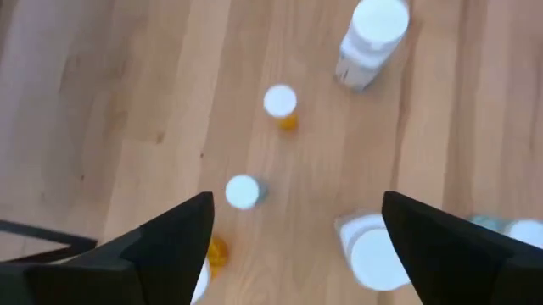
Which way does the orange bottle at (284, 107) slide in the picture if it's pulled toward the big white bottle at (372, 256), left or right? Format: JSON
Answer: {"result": "right"}
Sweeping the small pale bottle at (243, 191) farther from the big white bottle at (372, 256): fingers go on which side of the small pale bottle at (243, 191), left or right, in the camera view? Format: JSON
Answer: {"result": "right"}
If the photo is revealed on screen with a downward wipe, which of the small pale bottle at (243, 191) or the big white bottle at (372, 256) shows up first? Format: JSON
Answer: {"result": "the small pale bottle"}
